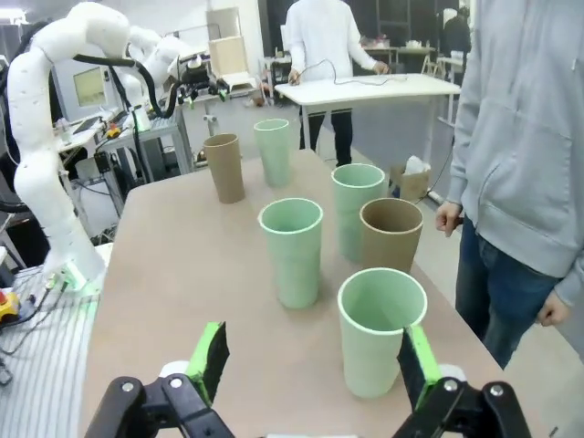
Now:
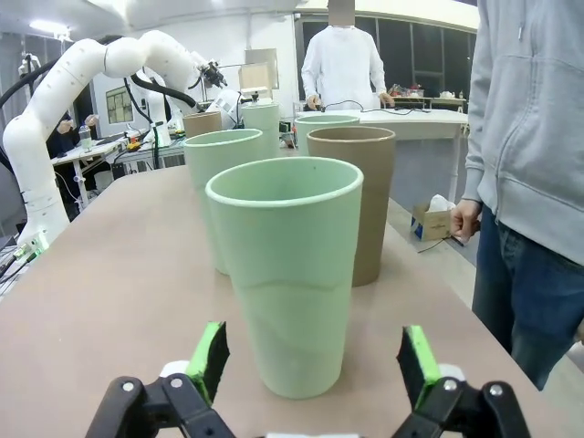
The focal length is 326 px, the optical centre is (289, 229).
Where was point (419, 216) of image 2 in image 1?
[396, 178]
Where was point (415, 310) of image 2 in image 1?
[424, 324]
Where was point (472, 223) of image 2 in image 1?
[454, 220]
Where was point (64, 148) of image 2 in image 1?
hidden
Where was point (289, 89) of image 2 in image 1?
[254, 47]
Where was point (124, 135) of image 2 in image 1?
[99, 119]
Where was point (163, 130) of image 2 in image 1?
[142, 113]
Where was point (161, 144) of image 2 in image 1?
[140, 128]
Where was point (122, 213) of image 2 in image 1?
[158, 243]
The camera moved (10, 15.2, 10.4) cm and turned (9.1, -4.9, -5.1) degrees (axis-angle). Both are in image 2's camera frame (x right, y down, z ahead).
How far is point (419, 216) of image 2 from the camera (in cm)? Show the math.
In image 1: (396, 178)
Lens distortion: too large to triangulate
Estimated depth ≈ 228.3 cm
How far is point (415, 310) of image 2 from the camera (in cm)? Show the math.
In image 1: (424, 324)
Lens distortion: too large to triangulate
Estimated depth ≈ 30.1 cm
